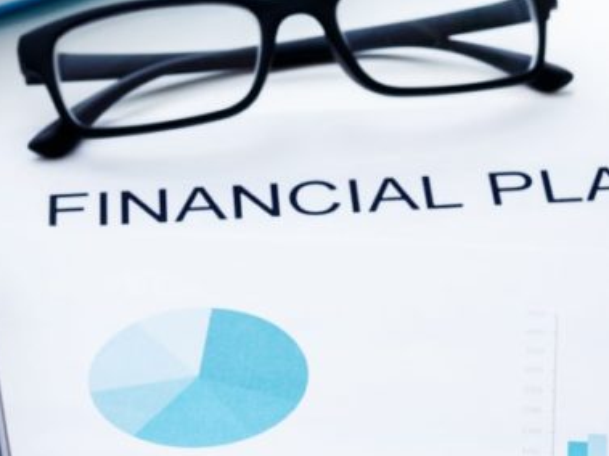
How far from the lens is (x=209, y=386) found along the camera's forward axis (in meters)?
0.55

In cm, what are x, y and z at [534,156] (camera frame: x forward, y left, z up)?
(64, -9, 3)

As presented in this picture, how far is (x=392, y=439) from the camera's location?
529mm

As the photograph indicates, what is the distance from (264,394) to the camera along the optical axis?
0.54m

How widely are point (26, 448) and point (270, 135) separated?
0.18 metres

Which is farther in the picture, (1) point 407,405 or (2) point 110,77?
(2) point 110,77

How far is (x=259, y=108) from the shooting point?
67 centimetres

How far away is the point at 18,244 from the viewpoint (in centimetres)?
60

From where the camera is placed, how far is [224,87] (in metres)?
0.68

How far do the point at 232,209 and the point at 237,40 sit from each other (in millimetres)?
97

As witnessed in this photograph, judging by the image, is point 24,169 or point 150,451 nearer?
point 150,451

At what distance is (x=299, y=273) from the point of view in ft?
1.92

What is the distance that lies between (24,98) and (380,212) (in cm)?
15

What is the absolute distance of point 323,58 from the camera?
0.69 metres

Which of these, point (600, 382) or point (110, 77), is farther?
point (110, 77)

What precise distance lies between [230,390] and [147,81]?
0.57 ft

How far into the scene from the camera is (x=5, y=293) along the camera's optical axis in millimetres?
583

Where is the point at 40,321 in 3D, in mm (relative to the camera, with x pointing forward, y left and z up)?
(572, 88, -32)

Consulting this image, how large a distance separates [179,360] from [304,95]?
158 mm

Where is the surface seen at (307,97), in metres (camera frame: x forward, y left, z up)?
(0.68, 0.00, 0.05)

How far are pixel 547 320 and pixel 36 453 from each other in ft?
0.57
